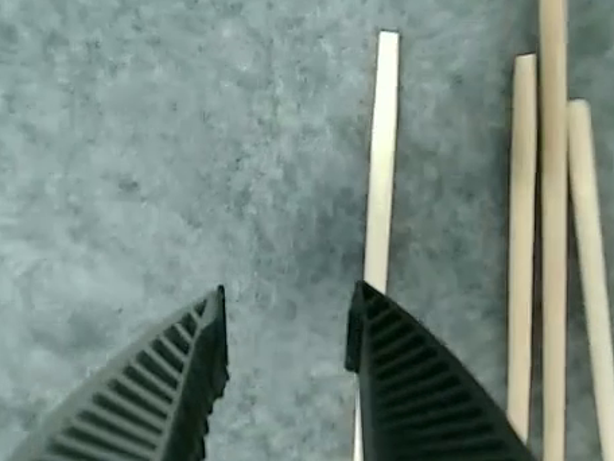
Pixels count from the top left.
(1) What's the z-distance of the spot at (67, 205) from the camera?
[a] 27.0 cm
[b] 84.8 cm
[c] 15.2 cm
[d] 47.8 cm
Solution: [c] 15.2 cm
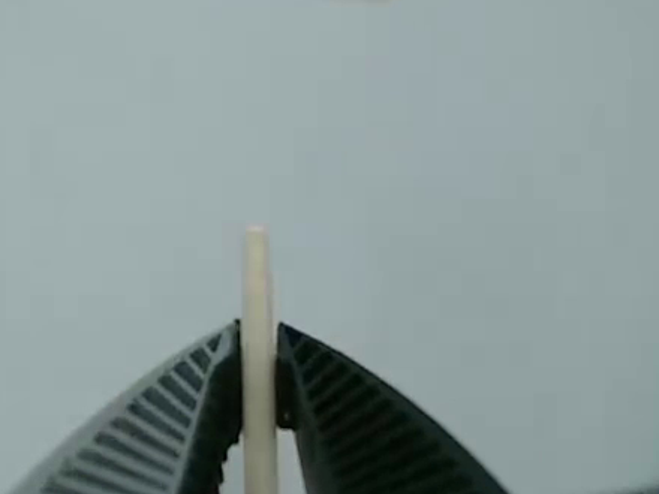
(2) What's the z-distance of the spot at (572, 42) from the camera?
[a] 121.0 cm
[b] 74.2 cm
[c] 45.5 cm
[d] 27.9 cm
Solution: [c] 45.5 cm
